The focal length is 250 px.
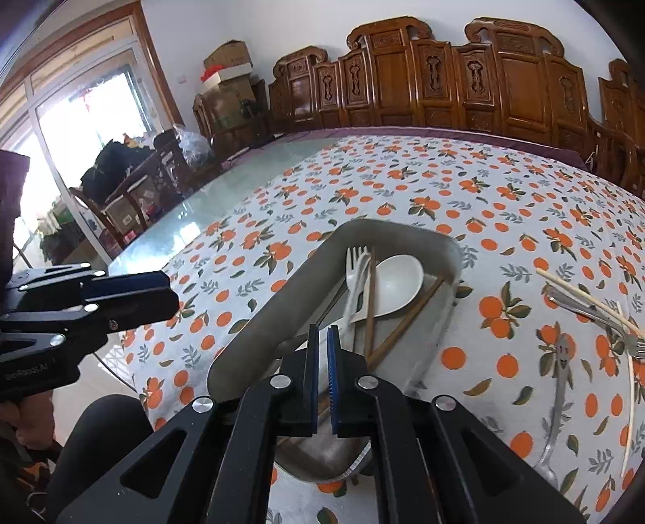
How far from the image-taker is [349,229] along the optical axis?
24.5cm

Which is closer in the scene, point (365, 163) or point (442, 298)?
point (442, 298)

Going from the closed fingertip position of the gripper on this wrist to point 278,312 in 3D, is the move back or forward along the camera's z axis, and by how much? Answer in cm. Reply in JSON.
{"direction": "forward", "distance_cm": 7.3}

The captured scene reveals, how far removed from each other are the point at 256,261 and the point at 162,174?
1.064m

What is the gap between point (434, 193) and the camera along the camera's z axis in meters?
0.347

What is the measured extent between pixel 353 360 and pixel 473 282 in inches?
7.20

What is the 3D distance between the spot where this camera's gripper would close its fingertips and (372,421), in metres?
0.065

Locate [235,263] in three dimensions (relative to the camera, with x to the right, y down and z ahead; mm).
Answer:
(-126, -13, 348)

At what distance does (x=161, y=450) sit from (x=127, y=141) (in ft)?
7.149

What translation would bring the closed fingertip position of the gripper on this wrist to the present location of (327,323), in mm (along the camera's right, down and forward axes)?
(5, 11, 99)

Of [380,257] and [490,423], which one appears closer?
[490,423]

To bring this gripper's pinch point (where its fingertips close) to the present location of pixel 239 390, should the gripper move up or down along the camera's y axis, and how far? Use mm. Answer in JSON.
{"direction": "down", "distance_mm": 59}

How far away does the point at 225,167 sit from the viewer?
1.463 metres

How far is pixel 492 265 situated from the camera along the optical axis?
0.219m

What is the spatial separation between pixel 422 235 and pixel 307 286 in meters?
0.114

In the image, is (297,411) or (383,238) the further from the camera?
(383,238)

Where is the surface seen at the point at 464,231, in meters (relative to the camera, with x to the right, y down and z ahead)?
(0.177, -0.049, 0.268)

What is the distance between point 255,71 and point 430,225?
2.207 meters

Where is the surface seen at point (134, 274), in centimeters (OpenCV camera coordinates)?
(-11.3, 0.2, 12.0)

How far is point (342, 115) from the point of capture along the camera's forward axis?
4.416 feet

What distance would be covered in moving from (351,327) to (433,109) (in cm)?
128.3

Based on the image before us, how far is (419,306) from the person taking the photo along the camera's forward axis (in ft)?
0.681

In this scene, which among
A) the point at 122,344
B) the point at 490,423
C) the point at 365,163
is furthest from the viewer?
the point at 365,163

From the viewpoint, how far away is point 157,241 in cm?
54.0

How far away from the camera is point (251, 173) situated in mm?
687

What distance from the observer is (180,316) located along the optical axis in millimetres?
295

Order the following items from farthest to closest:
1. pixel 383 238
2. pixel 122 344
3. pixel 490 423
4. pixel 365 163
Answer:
1. pixel 365 163
2. pixel 122 344
3. pixel 383 238
4. pixel 490 423
